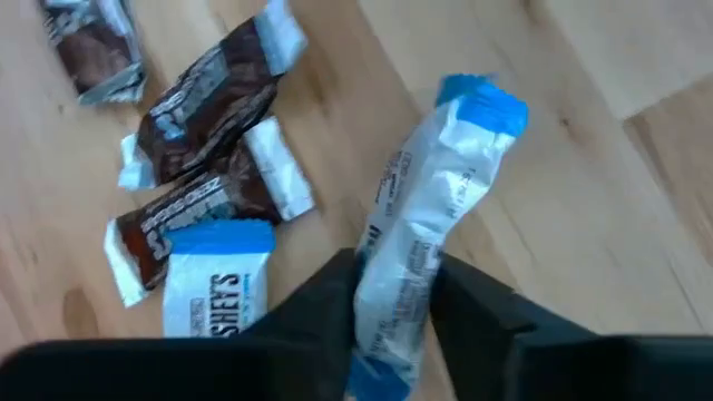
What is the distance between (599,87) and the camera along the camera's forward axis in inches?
3.20

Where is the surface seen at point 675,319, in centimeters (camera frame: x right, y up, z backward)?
(7.2, -2.7, -8.2)

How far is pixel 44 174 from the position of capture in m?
0.115

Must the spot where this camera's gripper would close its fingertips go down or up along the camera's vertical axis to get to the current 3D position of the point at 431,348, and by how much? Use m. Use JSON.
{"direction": "down", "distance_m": 0.020}

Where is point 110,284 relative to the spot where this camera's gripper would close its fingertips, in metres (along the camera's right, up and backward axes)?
(-0.090, -0.008, -0.004)

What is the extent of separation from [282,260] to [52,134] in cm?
8.6

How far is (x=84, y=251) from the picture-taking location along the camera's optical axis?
114 millimetres

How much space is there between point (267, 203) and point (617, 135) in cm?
8.7

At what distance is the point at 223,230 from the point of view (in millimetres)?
97

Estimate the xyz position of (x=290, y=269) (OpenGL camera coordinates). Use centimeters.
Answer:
(-2.0, -1.9, -10.0)

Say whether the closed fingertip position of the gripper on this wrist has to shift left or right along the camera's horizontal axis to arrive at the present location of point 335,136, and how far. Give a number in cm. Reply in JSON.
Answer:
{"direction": "left", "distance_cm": 1.8}

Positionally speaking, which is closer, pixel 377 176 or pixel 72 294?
pixel 377 176

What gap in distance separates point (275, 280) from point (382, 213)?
39 mm

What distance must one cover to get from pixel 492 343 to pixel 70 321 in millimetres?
131

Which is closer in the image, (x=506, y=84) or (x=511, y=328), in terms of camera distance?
(x=511, y=328)

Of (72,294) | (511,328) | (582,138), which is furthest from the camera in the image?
(72,294)

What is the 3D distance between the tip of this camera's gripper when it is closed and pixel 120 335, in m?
0.091

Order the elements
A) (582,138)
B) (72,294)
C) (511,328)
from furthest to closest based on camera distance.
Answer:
(72,294) → (582,138) → (511,328)

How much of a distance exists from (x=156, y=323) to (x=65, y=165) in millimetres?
58

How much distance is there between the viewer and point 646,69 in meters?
0.079

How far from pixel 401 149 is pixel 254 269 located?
0.050 meters

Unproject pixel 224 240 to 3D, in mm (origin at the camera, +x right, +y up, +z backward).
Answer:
(-37, -10, -96)

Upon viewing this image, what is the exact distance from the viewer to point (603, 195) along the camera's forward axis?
0.083m

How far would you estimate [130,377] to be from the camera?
35 millimetres

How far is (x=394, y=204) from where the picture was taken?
3.13 inches

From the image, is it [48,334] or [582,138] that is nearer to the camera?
[582,138]

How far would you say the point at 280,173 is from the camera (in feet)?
0.319
